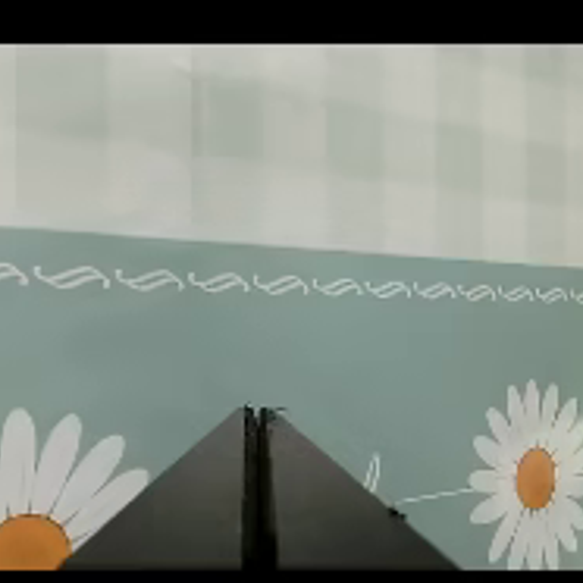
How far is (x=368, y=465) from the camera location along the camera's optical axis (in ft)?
1.289

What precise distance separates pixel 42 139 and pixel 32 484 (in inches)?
5.52

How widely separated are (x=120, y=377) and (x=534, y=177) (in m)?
0.304

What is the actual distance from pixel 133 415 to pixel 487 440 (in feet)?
0.737

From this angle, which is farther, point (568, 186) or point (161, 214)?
point (568, 186)

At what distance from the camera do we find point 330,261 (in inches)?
15.34

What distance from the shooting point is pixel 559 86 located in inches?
19.98

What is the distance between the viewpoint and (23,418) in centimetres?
29.4

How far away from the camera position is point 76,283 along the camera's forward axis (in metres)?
0.312

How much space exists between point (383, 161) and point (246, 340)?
13.3 cm

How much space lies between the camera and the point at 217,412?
1.130 ft

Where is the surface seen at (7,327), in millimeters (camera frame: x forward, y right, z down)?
(294, -112, 14)

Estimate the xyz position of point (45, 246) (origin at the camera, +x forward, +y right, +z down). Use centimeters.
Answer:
(30.6, -10.1, -1.9)

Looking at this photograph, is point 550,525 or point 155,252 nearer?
point 155,252

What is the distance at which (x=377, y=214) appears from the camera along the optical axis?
410mm

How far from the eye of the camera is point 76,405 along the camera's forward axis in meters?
0.307

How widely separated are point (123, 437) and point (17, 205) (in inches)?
4.17

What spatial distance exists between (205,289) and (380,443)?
130 millimetres

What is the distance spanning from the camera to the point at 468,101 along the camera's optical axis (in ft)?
1.501

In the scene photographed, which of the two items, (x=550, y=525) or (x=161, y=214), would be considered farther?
(x=550, y=525)

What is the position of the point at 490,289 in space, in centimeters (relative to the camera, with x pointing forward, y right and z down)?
(45.7, 12.0, -0.1)
